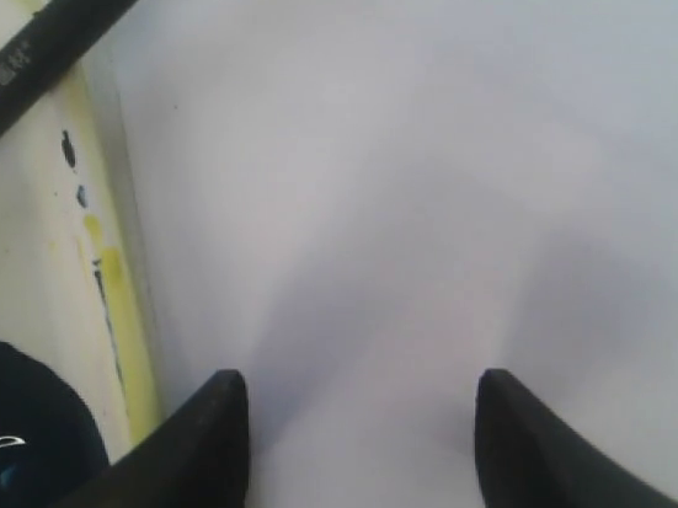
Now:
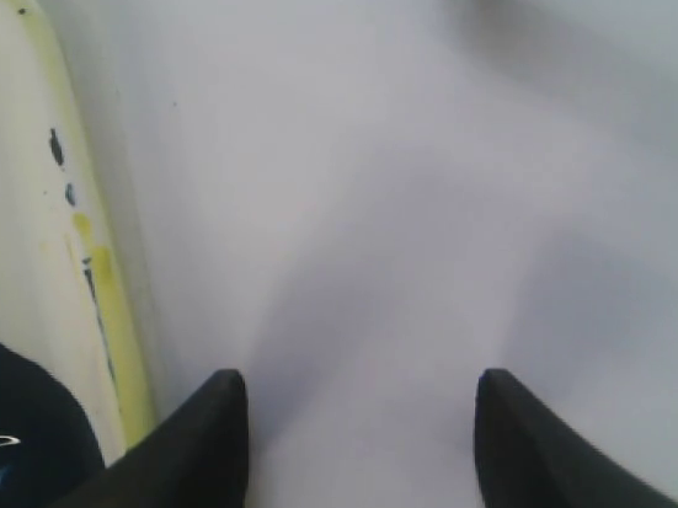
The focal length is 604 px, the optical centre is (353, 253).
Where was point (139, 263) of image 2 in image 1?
[148, 266]
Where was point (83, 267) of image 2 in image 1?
[92, 268]
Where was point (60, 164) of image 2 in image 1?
[72, 166]
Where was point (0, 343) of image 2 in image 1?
[8, 343]
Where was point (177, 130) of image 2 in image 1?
[188, 135]
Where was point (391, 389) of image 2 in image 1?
[397, 394]
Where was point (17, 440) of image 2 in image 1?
[22, 441]
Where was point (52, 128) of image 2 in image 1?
[65, 130]
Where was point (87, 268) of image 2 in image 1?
[97, 270]
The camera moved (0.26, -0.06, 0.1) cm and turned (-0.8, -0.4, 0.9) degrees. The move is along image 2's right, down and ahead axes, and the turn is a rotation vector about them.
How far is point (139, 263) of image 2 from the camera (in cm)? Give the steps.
Match in image 1: (148, 266)
Lens distortion: small
With the camera's turn undone = (148, 266) rotated by (0.8, 0.4, -0.9) degrees = (153, 261)
Parallax in x = 153 − 139 = 14 px
Pixels from centre = 153 − 353 = -200 px
Depth = (focal length × move right − pixels from centre × move ahead) / parallax = (604 × 0.26 − (-200) × 0.1) / 14 = (157.04 − (-20)) / 14 = 177.04 / 14 = 12.6 cm
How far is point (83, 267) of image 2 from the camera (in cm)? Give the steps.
Match in image 1: (92, 268)
Lens distortion: small
With the camera's turn undone = (92, 268) rotated by (0.8, 0.4, -0.9) degrees = (97, 264)
Parallax in x = 97 − 83 = 14 px
Pixels from centre = 97 − 353 = -256 px
Depth = (focal length × move right − pixels from centre × move ahead) / parallax = (604 × 0.26 − (-256) × 0.1) / 14 = (157.04 − (-25.6)) / 14 = 182.64 / 14 = 13.0 cm
